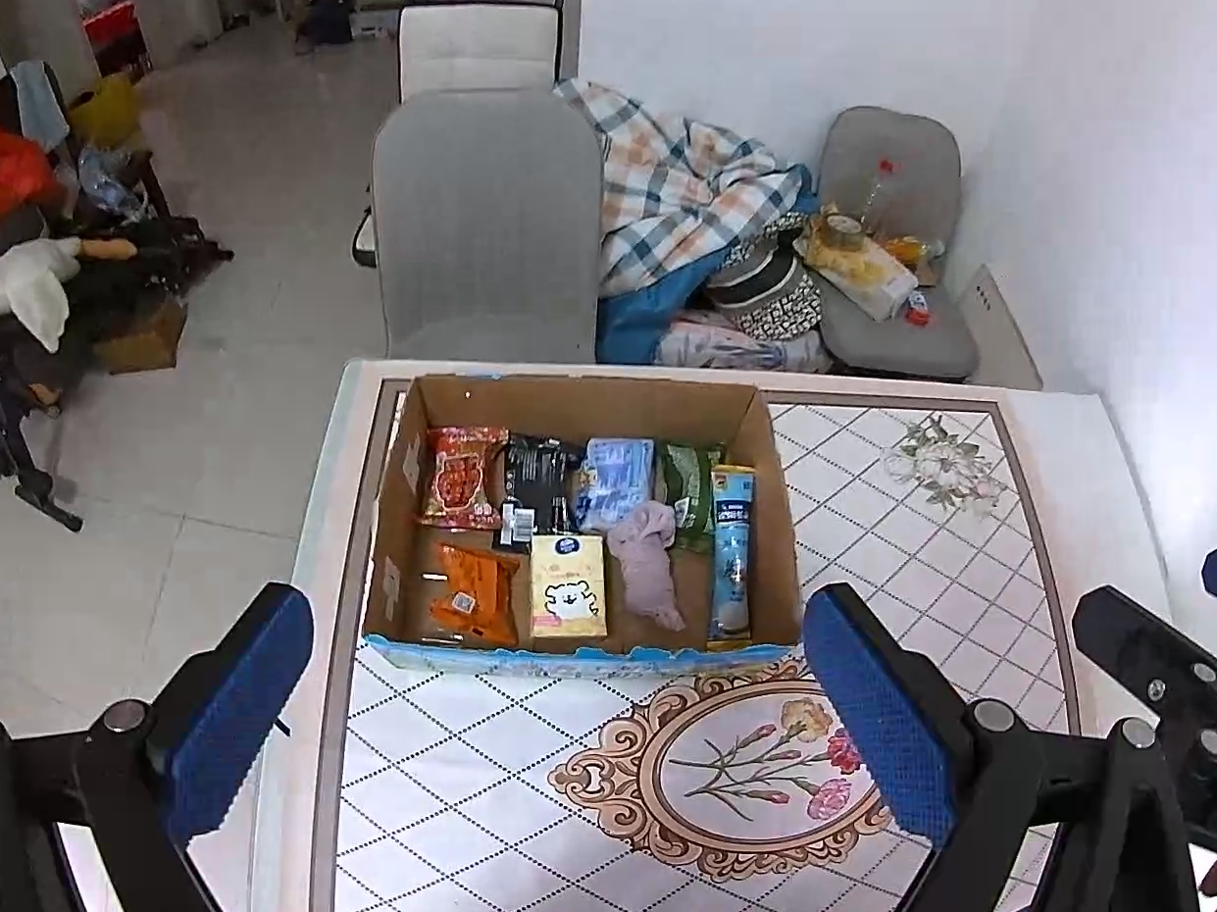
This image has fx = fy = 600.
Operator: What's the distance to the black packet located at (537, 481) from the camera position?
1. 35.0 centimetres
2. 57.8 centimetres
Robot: 2
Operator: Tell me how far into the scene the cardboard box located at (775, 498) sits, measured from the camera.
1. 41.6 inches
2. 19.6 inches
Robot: 2
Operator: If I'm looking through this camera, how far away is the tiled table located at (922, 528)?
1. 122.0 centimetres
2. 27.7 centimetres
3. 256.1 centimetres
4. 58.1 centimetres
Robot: 4
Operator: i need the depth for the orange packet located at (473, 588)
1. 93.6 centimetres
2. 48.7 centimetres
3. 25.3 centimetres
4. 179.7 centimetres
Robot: 2
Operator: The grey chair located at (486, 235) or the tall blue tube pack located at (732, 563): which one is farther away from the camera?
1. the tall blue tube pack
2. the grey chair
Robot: 2
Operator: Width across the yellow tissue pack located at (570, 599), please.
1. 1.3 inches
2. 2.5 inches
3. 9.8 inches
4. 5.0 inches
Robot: 2
